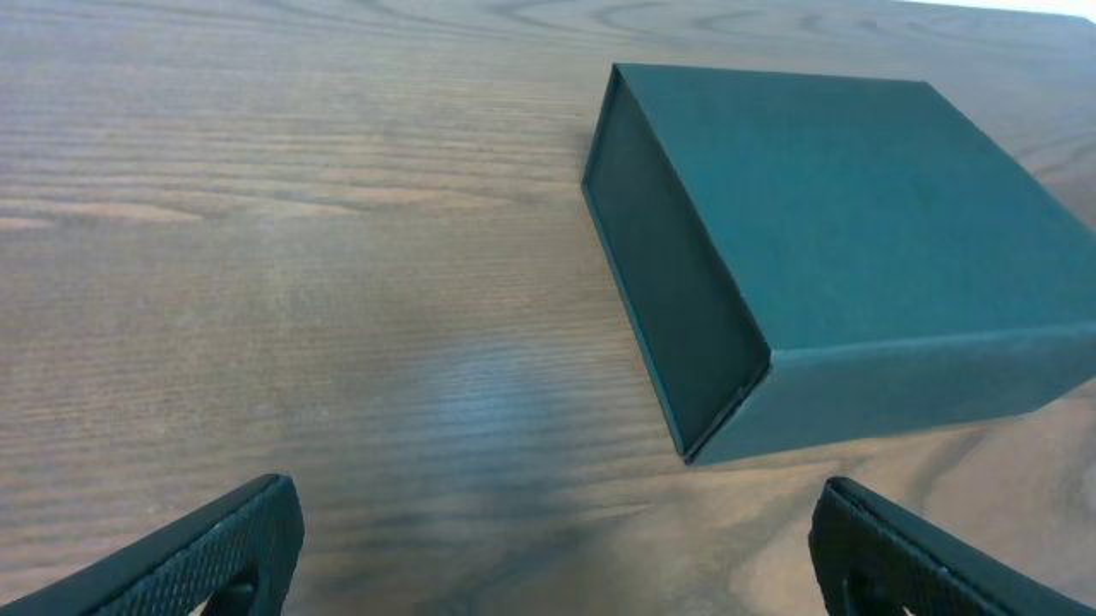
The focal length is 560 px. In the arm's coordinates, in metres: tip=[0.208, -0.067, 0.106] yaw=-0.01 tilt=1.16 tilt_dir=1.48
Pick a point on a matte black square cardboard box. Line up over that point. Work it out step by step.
Matte black square cardboard box: pixel (853, 266)
Spot straight below the gripper: below the image
Gap right in the image ≈ 0.125 m
Gap up in the image ≈ 0.112 m
Image right, in the arm's axes = (cos(yaw), sin(yaw)) = (cos(-0.01), sin(-0.01)) = (1.000, -0.010)
Image up, in the arm's axes = (-sin(yaw), cos(yaw)) = (0.010, 1.000)
Move = gap right × image right + gap up × image up = 0.125 × (1.000, -0.010) + 0.112 × (0.010, 1.000) = (0.126, 0.111) m
New position = tip + move = (0.208, -0.067) + (0.126, 0.111) = (0.334, 0.044) m
Length of the move = √(0.126² + 0.111²) = 0.168 m
Lined up before the move (within 0.02 m)? 0.168 ≥ 0.02, so no
